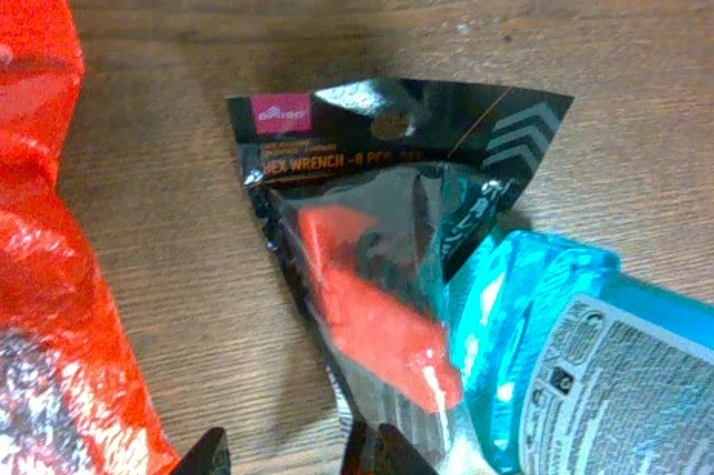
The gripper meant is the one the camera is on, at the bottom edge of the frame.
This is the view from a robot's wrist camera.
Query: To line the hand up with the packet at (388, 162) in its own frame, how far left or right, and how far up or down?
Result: right by 2.3 cm, then up by 4.1 cm
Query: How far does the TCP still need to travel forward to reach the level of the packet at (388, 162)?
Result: 6.4 cm
